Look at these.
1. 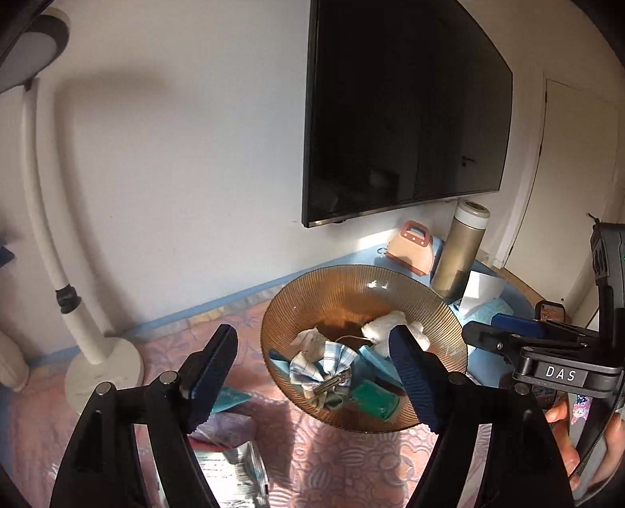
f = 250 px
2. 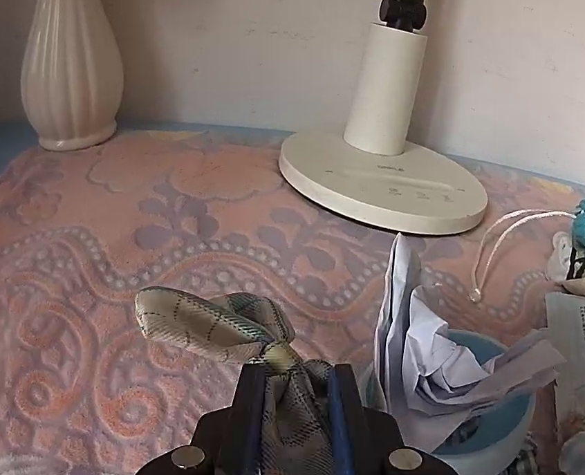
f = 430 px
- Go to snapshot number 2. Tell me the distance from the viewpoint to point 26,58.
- 277 mm
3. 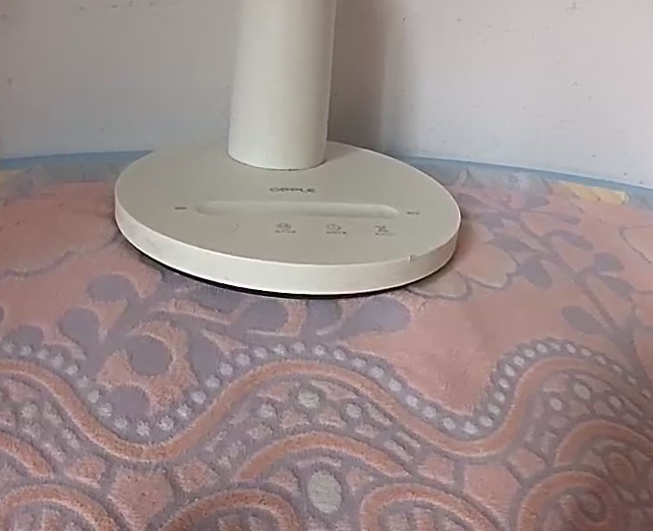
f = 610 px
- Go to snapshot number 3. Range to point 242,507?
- 151 mm
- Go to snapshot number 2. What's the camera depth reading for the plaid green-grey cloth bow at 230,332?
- 125 mm
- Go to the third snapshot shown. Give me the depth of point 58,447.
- 156 mm
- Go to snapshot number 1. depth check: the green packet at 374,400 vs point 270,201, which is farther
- Point 270,201
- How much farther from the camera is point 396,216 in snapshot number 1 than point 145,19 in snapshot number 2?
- 301 mm
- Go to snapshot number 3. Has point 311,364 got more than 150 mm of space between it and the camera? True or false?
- True
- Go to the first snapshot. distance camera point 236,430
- 211 mm
